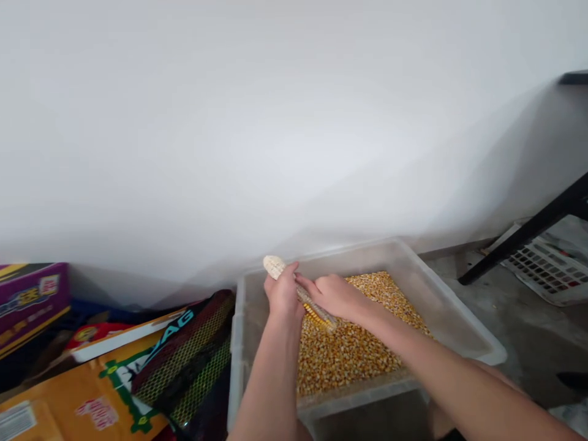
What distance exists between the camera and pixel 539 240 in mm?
543

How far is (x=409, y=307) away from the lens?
595 mm

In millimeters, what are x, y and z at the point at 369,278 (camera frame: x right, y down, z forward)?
(292, 296, 714)

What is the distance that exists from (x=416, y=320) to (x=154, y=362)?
2.214ft

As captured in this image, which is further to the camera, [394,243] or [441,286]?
[394,243]

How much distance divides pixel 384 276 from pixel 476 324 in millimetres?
371

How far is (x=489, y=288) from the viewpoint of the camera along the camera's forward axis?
0.640 metres

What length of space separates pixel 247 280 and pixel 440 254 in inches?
32.31

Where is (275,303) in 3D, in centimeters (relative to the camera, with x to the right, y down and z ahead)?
(-2.7, 16.8, 30.0)

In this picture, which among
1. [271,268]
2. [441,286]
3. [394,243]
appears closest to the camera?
[271,268]

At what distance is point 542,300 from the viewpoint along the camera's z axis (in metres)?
0.573

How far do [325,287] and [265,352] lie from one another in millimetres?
131

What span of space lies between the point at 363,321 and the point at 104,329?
61.8 cm

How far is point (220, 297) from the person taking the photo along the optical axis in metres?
0.583

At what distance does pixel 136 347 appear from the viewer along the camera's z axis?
47.4cm

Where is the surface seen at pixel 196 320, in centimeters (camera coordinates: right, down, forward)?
(-23.6, 32.8, 51.6)

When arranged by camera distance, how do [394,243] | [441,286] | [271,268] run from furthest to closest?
[394,243]
[441,286]
[271,268]

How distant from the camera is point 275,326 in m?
0.275

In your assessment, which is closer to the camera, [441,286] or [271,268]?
[271,268]

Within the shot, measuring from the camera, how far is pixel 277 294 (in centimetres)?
30.7

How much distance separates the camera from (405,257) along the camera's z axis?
1.785 feet

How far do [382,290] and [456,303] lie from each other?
29.8 centimetres
